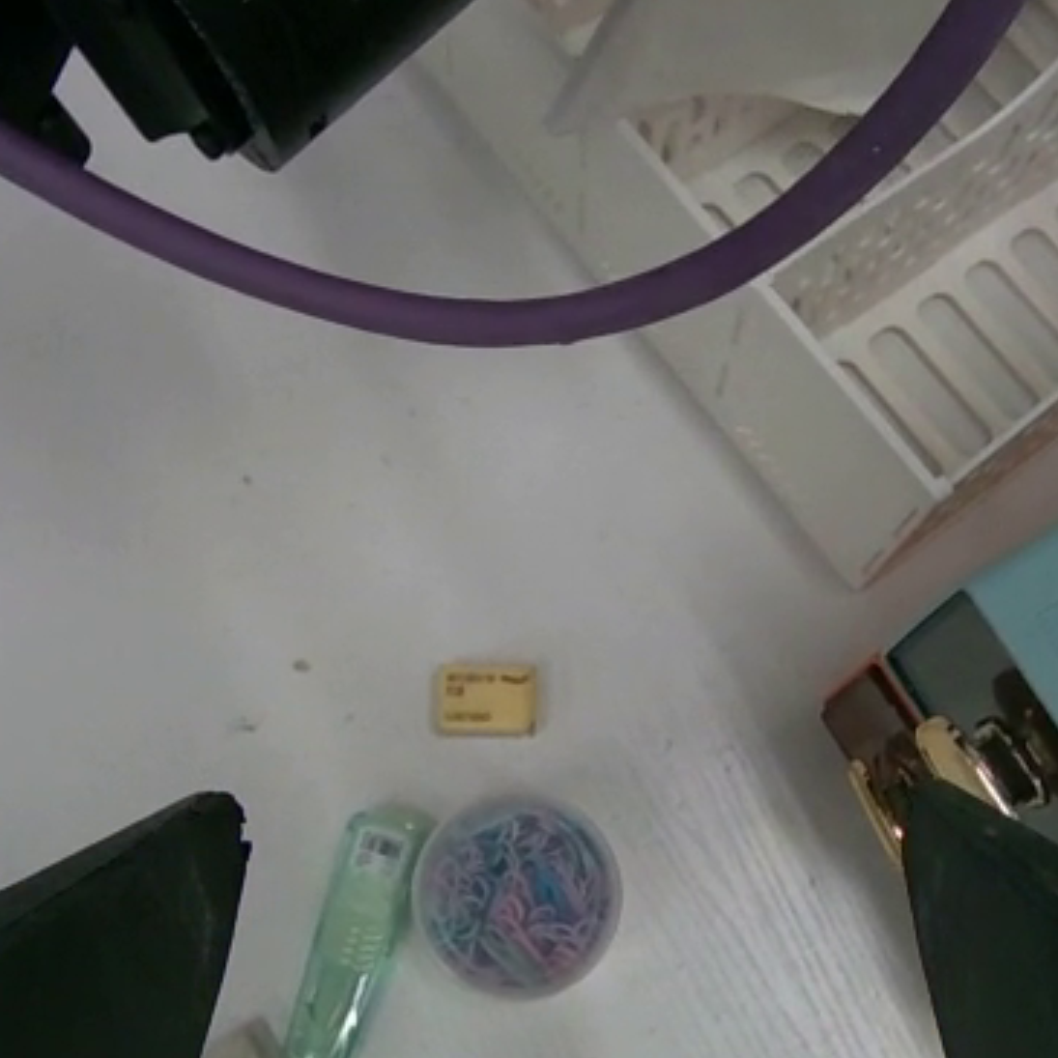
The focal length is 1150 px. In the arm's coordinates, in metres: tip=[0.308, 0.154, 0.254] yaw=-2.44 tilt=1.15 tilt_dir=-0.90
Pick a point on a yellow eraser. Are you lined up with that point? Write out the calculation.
Yellow eraser: pixel (485, 700)
Where the gripper would land if it went straight down: (550, 907)
Gap right in the picture ≈ -0.021 m
Gap up in the picture ≈ 0.069 m
Picture right, in the arm's axes = (cos(yaw), sin(yaw)) = (cos(-2.44), sin(-2.44)) = (-0.764, -0.645)
Picture up, in the arm's axes = (-sin(yaw), cos(yaw)) = (0.645, -0.764)
Move = gap right * picture right + gap up * picture up = -0.021 * (-0.764, -0.645) + 0.069 * (0.645, -0.764) = (0.061, -0.039) m
Target = tip + move = (0.308, 0.154) + (0.061, -0.039) = (0.369, 0.115) m
Distance to move = sqrt(0.061^2 + (-0.039)^2) = 0.072 m
Lined up (within 0.02 m)? 0.072 >= 0.02, so no
